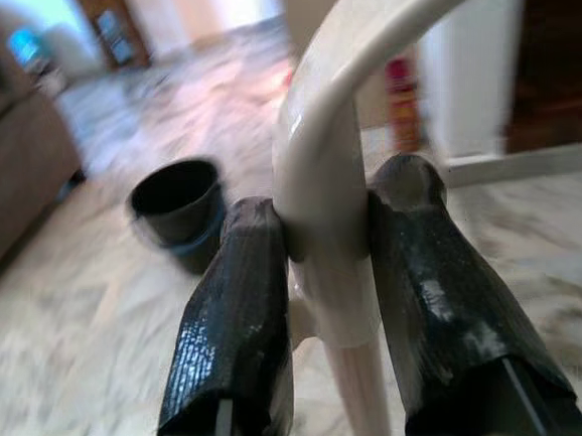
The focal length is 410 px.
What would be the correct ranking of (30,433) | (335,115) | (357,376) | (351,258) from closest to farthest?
(335,115)
(351,258)
(357,376)
(30,433)

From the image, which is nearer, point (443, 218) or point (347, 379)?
point (443, 218)

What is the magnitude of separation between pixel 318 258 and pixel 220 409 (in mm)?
38

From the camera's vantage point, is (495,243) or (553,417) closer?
(553,417)

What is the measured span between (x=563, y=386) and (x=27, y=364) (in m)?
1.38

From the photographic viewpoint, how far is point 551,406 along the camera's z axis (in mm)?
82

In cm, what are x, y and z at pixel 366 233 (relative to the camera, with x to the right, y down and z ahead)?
(1.7, 0.3, 9.2)

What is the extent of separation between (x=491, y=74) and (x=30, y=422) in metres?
1.40

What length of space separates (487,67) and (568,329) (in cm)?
61.0

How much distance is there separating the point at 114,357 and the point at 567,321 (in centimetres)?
107.1

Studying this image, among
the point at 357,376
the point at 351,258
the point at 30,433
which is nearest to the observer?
the point at 351,258

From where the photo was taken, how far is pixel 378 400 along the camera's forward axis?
14.3cm

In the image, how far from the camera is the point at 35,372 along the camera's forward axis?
111.4 centimetres

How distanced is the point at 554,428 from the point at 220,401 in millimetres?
66

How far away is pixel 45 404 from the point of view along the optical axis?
102.7 centimetres

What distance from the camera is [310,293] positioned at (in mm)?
106

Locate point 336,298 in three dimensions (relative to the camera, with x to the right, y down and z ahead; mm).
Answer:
(12, 20, 104)

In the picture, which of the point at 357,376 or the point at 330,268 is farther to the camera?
the point at 357,376

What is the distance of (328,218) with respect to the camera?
0.276 ft

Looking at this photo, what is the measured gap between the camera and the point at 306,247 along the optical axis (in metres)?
0.09

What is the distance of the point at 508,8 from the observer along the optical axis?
886 millimetres

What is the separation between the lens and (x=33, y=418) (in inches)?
39.60

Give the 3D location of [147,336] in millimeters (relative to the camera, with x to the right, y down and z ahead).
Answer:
(-387, 321, 1102)
